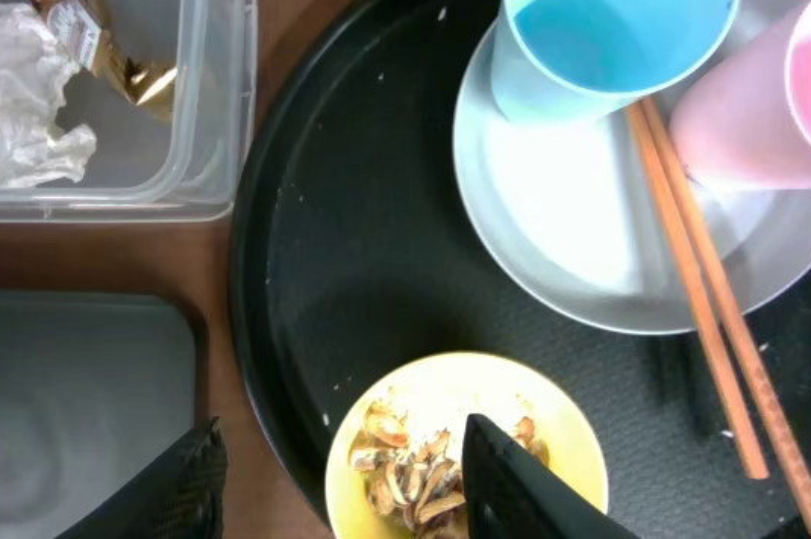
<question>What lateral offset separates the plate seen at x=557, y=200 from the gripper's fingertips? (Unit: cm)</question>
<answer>The sideways correction needed to align the end effector with the plate seen at x=557, y=200 is 10.8 centimeters right.</answer>
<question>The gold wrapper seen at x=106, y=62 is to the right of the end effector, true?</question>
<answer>No</answer>
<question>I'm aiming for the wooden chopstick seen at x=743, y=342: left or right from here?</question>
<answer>To bring the tool in line with the wooden chopstick seen at x=743, y=342, nudge it right.</answer>
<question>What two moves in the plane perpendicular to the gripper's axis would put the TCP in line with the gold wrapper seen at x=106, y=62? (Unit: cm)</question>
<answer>The in-plane displacement from the gripper axis to the gold wrapper seen at x=106, y=62 amounts to 11.3 centimeters left and 5.8 centimeters up.</answer>
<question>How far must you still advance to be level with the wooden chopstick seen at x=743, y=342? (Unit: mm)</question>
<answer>Along the gripper's pointing direction, the wooden chopstick seen at x=743, y=342 lies ahead of the fingertips by 111 millimeters.</answer>
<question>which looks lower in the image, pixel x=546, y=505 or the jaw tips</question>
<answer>Pixel x=546, y=505 is lower in the image.</answer>
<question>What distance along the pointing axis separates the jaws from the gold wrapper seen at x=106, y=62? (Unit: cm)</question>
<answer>The fingertips would draw level with the gold wrapper seen at x=106, y=62 after a forward move of 17.8 centimeters.</answer>
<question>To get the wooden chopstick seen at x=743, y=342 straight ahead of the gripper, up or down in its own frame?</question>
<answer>In gripper coordinates, the vertical direction toward the wooden chopstick seen at x=743, y=342 is down.</answer>
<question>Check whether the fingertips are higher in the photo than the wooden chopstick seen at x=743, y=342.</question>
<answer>No.</answer>
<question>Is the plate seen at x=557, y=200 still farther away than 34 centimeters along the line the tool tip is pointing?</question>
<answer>No</answer>
